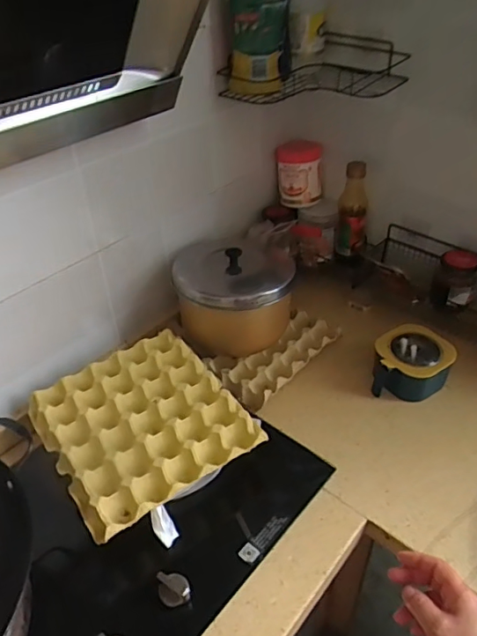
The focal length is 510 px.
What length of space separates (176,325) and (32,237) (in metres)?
0.39

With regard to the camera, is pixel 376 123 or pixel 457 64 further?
pixel 376 123

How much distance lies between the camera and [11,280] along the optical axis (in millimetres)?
784

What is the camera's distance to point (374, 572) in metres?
0.94

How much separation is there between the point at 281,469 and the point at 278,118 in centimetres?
72.6

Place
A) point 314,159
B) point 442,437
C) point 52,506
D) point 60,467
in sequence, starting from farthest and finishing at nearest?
point 314,159, point 52,506, point 442,437, point 60,467

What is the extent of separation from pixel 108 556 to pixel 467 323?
2.568ft

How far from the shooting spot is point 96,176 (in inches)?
33.02

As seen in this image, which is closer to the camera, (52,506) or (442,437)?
(442,437)

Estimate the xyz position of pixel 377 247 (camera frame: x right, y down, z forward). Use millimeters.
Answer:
(322, -162, 1166)

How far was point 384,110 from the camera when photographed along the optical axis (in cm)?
102.7

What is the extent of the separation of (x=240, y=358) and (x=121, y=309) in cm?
25.7

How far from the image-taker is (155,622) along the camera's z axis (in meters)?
0.69

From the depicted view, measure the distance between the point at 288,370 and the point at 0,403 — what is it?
1.692 ft

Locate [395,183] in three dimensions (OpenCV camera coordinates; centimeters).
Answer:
(33.2, -28.4, 106.9)

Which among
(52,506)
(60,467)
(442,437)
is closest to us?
(60,467)

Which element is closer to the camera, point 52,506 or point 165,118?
point 165,118

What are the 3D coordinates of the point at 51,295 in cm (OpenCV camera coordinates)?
(-32.5, -3.9, 87.9)

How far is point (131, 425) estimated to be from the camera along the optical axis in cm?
80.5

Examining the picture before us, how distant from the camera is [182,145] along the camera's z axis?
956 mm

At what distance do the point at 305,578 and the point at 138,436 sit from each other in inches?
12.57

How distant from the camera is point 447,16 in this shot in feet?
2.77

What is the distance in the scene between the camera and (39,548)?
0.96 meters
